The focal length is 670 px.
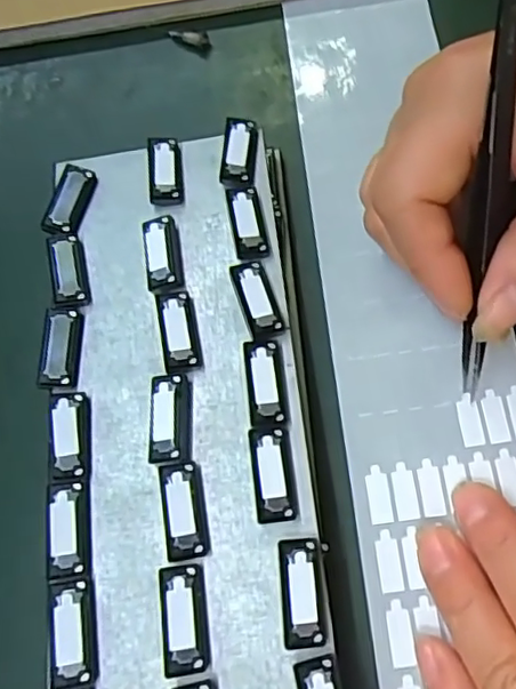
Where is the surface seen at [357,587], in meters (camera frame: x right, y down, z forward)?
(0.030, 0.072, 0.209)

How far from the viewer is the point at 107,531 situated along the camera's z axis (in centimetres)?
20.9

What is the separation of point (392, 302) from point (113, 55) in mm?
167

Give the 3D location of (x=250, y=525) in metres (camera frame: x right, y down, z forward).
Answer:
(-0.002, 0.052, 0.203)

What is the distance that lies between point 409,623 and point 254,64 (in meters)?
0.226

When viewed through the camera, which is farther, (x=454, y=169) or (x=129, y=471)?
(x=129, y=471)

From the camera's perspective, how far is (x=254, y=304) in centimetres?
21.7

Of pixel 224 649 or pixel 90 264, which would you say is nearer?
pixel 224 649

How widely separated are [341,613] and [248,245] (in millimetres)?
117

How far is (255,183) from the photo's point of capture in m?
0.237

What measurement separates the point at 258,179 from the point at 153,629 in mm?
146

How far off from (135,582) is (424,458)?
0.310ft

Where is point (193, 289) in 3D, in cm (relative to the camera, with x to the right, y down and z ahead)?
(-2.2, -1.9, 22.9)

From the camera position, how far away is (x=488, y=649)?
179 mm

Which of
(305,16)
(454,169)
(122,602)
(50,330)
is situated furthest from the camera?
(305,16)

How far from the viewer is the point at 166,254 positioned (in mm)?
228

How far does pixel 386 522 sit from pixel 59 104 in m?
0.222

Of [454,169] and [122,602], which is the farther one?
[122,602]

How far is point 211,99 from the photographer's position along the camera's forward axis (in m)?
0.293

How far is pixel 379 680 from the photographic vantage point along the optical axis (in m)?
0.201

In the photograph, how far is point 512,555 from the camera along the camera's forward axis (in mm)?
186

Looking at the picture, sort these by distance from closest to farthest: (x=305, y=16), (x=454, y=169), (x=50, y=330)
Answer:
(x=454, y=169) → (x=50, y=330) → (x=305, y=16)

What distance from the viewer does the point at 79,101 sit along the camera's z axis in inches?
11.59
